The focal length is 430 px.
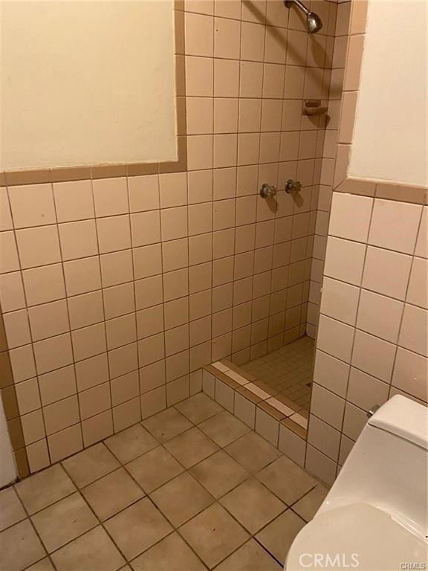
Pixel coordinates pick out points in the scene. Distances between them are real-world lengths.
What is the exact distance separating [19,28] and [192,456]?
167 cm

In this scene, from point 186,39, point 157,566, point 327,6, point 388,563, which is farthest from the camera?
point 327,6

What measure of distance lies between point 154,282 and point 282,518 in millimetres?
1047

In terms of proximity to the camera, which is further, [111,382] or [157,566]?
[111,382]

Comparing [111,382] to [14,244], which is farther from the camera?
[111,382]

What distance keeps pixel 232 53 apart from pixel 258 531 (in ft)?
6.11

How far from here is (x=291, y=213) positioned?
2.34 meters

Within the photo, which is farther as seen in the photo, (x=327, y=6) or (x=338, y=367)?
(x=327, y=6)

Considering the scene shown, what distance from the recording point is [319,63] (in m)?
2.17

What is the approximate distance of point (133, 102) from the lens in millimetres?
1600

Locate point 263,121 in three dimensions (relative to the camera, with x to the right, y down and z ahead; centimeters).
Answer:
(23, -77, 202)

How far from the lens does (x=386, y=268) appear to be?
129cm

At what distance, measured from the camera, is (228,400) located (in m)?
2.09

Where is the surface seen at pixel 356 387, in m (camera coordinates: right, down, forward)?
(0.48, 0.35, 1.46)

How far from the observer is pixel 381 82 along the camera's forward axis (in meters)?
1.17

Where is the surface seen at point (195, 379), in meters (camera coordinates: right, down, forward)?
(-0.09, 0.48, 2.21)

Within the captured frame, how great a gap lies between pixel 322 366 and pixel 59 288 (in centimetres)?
101

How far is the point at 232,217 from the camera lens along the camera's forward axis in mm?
2059

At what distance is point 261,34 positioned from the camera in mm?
1875

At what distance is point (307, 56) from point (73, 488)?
2.19 m

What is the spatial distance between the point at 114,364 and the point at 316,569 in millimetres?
1147

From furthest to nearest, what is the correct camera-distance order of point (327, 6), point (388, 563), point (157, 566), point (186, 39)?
point (327, 6) → point (186, 39) → point (157, 566) → point (388, 563)

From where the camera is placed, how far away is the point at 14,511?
1.58 m
